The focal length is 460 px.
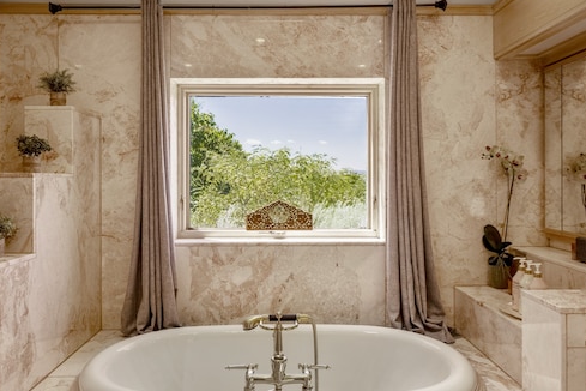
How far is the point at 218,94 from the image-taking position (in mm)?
2980

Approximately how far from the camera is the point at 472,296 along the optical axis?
8.52 ft

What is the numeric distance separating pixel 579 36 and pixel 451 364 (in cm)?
179

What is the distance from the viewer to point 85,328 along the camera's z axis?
2.58 m

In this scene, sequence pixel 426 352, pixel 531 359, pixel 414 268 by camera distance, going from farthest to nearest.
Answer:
pixel 414 268, pixel 426 352, pixel 531 359

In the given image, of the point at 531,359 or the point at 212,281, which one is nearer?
the point at 531,359

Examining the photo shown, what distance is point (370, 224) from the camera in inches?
118

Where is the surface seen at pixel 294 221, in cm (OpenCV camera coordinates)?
(1, 17, 294)

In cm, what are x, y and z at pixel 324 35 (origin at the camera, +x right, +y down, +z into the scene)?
(19, -97, 281)

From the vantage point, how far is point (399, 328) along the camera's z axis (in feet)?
8.71

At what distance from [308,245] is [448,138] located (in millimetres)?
1080

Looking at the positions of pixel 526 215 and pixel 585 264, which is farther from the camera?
pixel 526 215

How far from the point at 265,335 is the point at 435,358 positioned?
86 cm

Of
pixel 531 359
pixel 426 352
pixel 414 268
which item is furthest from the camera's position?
pixel 414 268

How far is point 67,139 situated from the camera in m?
2.41

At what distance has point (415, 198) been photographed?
2689mm

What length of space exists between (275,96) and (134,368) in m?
1.83

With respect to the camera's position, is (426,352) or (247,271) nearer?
(426,352)

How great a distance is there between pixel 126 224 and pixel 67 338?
0.73 metres

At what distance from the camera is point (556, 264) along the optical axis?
7.85 feet

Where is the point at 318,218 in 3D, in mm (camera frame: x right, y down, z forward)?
(163, 154, 3012)

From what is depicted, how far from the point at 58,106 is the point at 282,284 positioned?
1607mm

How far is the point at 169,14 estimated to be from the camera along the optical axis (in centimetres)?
278
